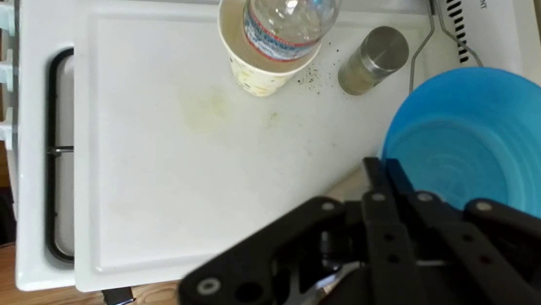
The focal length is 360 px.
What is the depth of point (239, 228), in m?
0.367
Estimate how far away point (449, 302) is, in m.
0.083
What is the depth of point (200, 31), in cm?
38.8
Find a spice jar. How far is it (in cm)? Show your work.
Pixel: (372, 60)
Endpoints: (358, 47), (387, 76)
Size in pixels = √((387 − 358)² + (76 − 47)²) = 41 px
Physical size ≈ 3.9 cm
Distance = focal length × physical size / size in pixels = 360 × 3.9 / 41 = 34.2 cm
